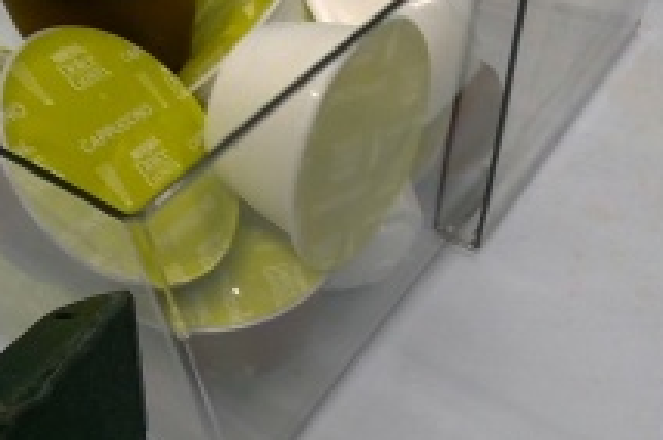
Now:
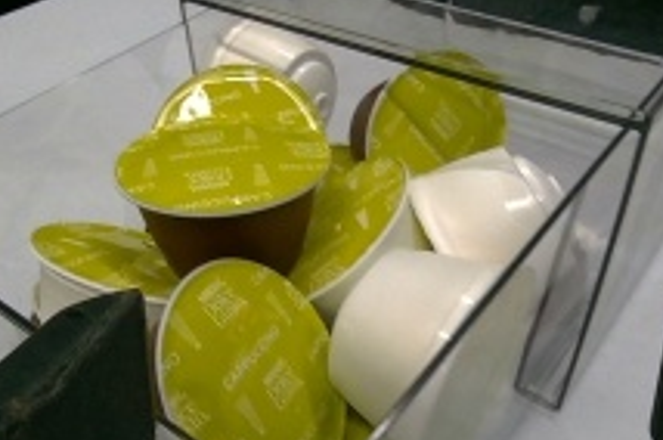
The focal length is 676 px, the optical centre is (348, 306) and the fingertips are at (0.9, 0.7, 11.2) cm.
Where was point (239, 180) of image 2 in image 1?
out of view
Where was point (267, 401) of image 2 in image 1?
[136, 174]
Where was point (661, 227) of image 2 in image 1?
[587, 81]
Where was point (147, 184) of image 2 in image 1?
out of view
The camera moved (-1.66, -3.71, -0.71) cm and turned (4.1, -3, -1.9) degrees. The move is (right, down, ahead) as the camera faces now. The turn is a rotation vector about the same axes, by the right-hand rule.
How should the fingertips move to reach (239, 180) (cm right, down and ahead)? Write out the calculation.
In image 1: out of view, so can't triangulate
Depth ≈ 15.6 cm
Right of the camera = (x - centre x) × depth / focal length = (239 - 348) × 15.6 / 676 = -2.5 cm
Down from the camera = (y - centre y) × depth / focal length = (180 - 306) × 15.6 / 676 = -2.9 cm
From the fingertips = (right, down, depth) - fingertips = (-2.5, -2.9, 15.6) - (0.9, 0.7, 11.2) = (-3.4, -3.6, 4.4) cm
Between the fingers? no
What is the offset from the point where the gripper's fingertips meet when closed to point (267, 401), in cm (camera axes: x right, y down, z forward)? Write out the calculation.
In image 1: (136, 174)
Lens distortion: small
Corrected for the turn = (136, 174) rotated by (-4.1, 3, 1.9) degrees = (180, 219)
Disparity in y = 219 - 401 = -182 px
Pixels from centre = 219 - 306 = -87 px
Depth = (focal length × move down - pixels from centre × move ahead) / disparity = (676 × (-3.71) - (-87) × (-0.71)) / (-182) = (-2507.96 - 61.77) / (-182) = -2569.73 / (-182) = 14.1 cm
Right of the camera = (x - centre x) × depth / focal length = (267 - 348) × 14.1 / 676 = -1.7 cm
Down from the camera = (y - centre y) × depth / focal length = (401 - 306) × 14.1 / 676 = 2.0 cm
From the fingertips = (right, down, depth) - fingertips = (-1.7, 2.0, 14.1) - (0.9, 0.7, 11.2) = (-2.6, 1.3, 2.9) cm
Between the fingers? no
